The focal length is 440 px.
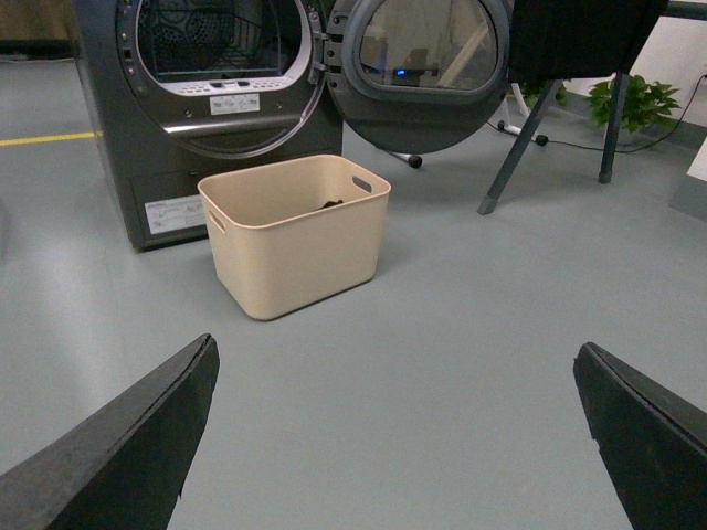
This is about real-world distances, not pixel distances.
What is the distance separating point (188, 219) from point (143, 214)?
0.107m

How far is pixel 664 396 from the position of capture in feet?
0.263

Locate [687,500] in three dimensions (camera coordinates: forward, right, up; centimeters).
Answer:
(7.1, 5.4, -3.7)

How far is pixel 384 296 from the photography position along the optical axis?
1033mm

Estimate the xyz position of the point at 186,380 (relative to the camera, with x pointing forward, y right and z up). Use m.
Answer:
(0.083, -0.032, -0.021)

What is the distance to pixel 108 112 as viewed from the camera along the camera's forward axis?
92.7cm

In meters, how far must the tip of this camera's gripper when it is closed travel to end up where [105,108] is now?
1.043

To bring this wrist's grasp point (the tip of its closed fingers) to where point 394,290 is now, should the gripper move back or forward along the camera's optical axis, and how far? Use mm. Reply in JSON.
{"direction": "forward", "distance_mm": 952}

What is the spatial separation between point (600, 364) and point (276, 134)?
112.7 centimetres

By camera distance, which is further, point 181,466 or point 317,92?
point 317,92

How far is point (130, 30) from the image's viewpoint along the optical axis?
2.908 feet

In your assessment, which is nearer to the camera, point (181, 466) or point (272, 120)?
point (181, 466)

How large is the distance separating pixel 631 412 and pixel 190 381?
0.084 meters

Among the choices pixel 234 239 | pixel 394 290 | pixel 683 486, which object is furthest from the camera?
pixel 394 290

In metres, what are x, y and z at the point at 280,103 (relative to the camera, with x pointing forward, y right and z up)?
(1.096, -0.182, 0.420)

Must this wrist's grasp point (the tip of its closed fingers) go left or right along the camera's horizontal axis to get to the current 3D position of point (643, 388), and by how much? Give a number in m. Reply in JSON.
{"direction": "right", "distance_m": 0.044}

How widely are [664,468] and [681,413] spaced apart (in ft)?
0.033

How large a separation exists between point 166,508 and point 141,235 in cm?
112.4

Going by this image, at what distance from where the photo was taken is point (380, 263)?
1.162m

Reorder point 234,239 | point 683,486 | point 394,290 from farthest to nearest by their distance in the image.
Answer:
1. point 394,290
2. point 234,239
3. point 683,486

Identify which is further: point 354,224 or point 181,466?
point 354,224

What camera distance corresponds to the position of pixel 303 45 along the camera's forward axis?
3.561ft

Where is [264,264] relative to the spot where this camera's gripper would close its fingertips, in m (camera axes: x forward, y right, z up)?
(0.761, -0.183, 0.032)

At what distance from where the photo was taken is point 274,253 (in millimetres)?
857

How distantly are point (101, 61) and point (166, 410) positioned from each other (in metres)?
1.040

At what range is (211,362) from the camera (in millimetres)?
98

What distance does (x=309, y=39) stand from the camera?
1.070 metres
